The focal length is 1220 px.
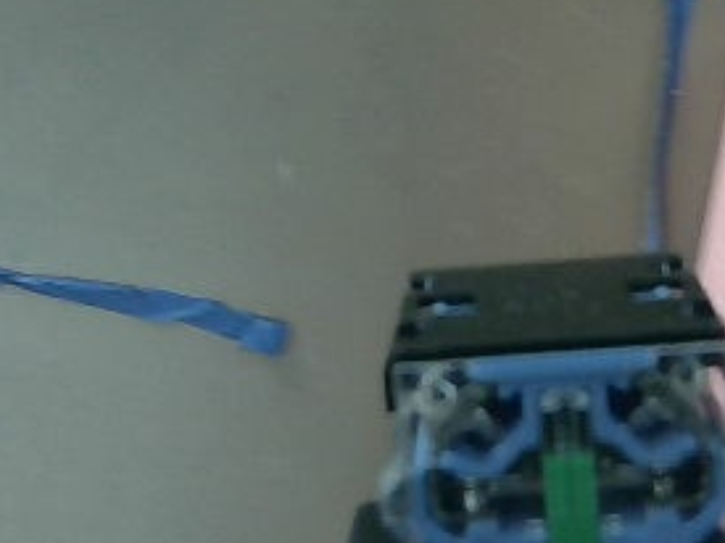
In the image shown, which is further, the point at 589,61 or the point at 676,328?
the point at 589,61

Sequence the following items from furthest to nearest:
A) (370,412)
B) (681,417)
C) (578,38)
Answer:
(370,412)
(578,38)
(681,417)

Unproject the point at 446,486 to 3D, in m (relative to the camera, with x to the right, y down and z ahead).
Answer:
(0.008, 0.021, 0.124)

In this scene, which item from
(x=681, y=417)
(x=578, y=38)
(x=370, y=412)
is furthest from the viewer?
(x=370, y=412)

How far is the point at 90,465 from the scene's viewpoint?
0.395 metres

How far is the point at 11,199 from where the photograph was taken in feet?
1.246

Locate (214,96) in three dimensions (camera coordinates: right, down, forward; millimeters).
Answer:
(-44, -52, 367)

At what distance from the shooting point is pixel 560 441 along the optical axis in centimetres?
12.0

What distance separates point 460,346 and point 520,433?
0.011 meters

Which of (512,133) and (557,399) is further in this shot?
(512,133)

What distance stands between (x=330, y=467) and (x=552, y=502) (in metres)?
0.272

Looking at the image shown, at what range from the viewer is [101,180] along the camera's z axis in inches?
14.80

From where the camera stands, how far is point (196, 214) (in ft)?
1.231

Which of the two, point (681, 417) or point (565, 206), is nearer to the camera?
point (681, 417)

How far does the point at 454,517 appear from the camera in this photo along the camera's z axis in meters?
0.124

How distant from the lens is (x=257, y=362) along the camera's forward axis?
15.07 inches

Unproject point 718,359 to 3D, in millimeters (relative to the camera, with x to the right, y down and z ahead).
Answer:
(36, 9, 123)

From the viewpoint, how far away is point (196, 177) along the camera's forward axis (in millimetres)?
373

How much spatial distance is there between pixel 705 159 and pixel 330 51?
11.6 centimetres

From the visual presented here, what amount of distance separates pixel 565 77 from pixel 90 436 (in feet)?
0.596

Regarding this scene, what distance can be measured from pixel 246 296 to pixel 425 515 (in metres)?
0.260

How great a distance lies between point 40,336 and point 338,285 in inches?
3.63

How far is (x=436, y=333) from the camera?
128mm
